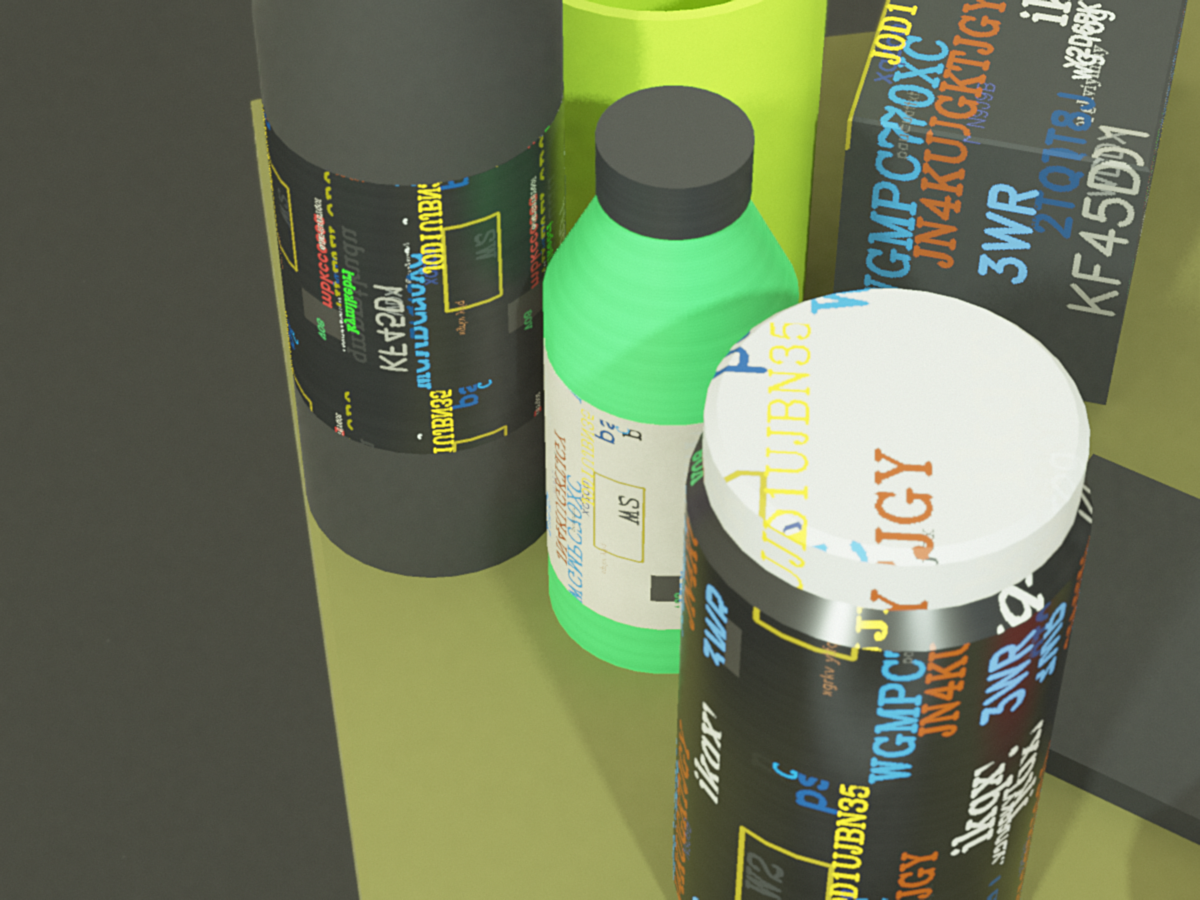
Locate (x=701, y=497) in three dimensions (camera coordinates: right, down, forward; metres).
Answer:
(0.017, 0.008, 0.475)

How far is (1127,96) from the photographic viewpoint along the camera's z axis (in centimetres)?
61.9

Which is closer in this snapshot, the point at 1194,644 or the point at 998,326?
the point at 998,326

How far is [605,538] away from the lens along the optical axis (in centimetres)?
57.4

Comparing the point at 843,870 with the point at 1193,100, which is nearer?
the point at 843,870

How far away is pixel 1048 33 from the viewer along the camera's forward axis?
634 millimetres

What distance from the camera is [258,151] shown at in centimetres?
72.1

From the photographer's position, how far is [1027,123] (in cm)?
61.2

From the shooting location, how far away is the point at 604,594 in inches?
23.10

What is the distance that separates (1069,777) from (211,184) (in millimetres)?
1571

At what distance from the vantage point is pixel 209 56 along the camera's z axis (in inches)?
85.91

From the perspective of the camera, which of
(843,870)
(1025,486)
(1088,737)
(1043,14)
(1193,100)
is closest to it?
(1025,486)

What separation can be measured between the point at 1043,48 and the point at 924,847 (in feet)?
0.70

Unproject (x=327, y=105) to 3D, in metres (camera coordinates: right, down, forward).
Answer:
(-0.051, -0.065, 0.526)

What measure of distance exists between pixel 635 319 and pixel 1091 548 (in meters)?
0.14

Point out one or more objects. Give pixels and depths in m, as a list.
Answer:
- bottle (646, 357): 0.534 m

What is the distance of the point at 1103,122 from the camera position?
2.010 feet

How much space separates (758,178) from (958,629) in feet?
0.63
